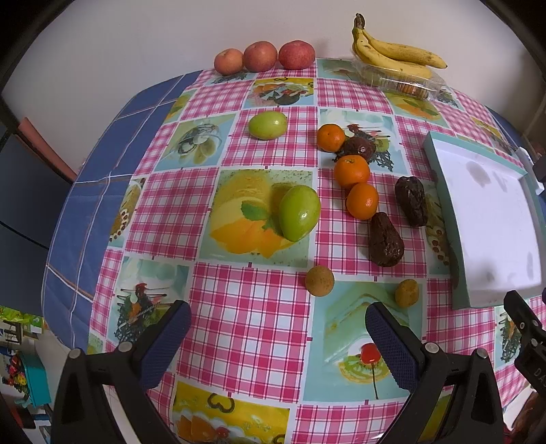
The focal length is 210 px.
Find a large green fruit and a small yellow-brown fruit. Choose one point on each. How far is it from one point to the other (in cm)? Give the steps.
Large green fruit: at (300, 204), depth ≈ 18.1 cm
Small yellow-brown fruit: at (319, 279), depth ≈ 16.9 cm
Offset in the image plane ≈ 6.6 cm
Depth offset = 18.1 - 16.9 = 1.2 cm
Total distance = √(offset in the image plane² + depth offset²) = √(6.6² + 1.2²) = 6.7 cm
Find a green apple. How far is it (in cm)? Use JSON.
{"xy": [268, 125], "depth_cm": 23.0}
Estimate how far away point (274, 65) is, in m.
0.340
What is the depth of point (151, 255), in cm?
22.0
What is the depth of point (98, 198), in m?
0.279
